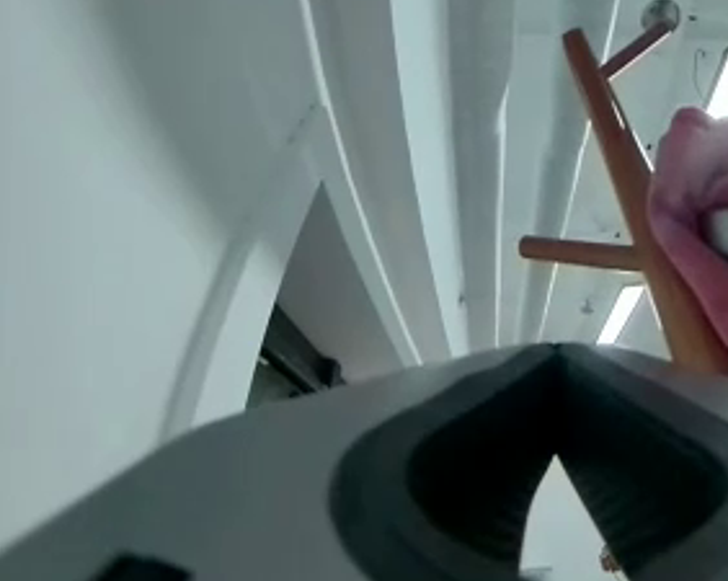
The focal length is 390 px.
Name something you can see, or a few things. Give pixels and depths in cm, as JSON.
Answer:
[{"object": "pole", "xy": [623, 171], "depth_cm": 21.6}]

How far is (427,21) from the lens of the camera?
847mm

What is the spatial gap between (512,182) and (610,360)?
2.676 metres

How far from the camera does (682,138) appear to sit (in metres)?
0.146

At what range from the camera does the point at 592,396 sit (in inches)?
3.54

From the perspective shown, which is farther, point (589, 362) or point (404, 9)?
point (404, 9)

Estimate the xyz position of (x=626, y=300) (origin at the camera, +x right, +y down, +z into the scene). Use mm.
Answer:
(2176, 220, 2925)

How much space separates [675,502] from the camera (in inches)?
2.49

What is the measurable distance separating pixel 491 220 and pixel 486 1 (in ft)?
1.991

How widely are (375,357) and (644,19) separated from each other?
1.781 metres

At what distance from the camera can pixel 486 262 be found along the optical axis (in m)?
1.190

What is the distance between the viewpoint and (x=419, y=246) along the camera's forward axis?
1.227m

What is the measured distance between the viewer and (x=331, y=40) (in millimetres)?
701

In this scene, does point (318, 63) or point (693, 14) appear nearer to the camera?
point (318, 63)

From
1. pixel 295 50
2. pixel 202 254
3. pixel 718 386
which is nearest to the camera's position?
pixel 718 386

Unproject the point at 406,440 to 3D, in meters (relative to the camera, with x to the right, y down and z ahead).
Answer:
(0.007, 0.028, 0.079)

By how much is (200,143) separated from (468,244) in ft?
2.688

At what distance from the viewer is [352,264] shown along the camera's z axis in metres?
0.952
